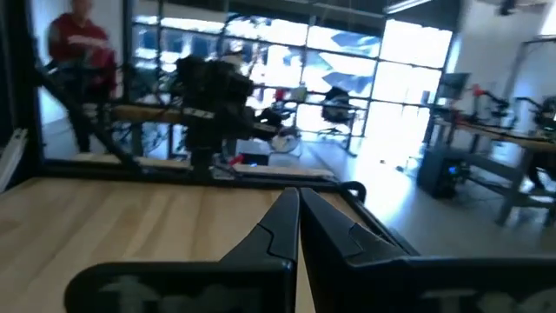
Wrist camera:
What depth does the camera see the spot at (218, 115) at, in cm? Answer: about 48.7 cm
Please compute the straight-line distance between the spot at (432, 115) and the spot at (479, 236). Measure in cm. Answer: about 192.2 cm
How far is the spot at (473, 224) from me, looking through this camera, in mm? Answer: about 2617 mm
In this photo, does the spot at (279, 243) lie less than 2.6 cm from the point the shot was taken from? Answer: no
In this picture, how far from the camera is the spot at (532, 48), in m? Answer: about 3.454 m
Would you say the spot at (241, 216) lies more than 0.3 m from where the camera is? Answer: yes
